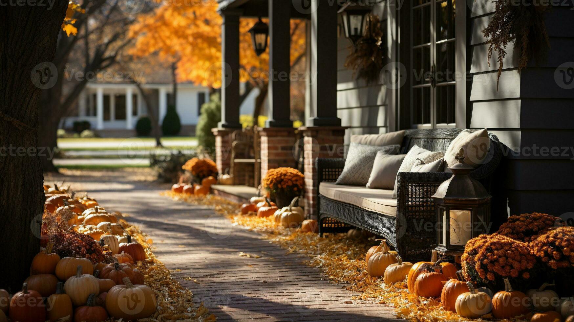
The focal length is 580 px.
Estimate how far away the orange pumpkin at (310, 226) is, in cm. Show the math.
Endpoints: (300, 225), (317, 225)
Physical size ≈ 18.9 cm
Apparent size = 317 − 300 = 17 px
Distance = focal length × physical size / apparent size = 580 × 18.9 / 17 = 644.8 cm
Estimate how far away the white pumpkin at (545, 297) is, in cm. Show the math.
Endpoints: (532, 304), (556, 293)
Physical size ≈ 16.0 cm
Apparent size = √((556 − 532)² + (304 − 293)²) = 26 px
Distance = focal length × physical size / apparent size = 580 × 16.0 / 26 = 356.9 cm
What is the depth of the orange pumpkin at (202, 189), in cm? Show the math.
Endpoints: (193, 190), (210, 190)
Physical size ≈ 29.4 cm
Apparent size = 210 − 193 = 17 px
Distance = focal length × physical size / apparent size = 580 × 29.4 / 17 = 1003.1 cm
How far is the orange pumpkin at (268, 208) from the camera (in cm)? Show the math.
Endpoints: (273, 202), (259, 217)
Physical size ≈ 26.4 cm
Apparent size = √((273 − 259)² + (217 − 202)²) = 21 px
Distance = focal length × physical size / apparent size = 580 × 26.4 / 21 = 729.1 cm
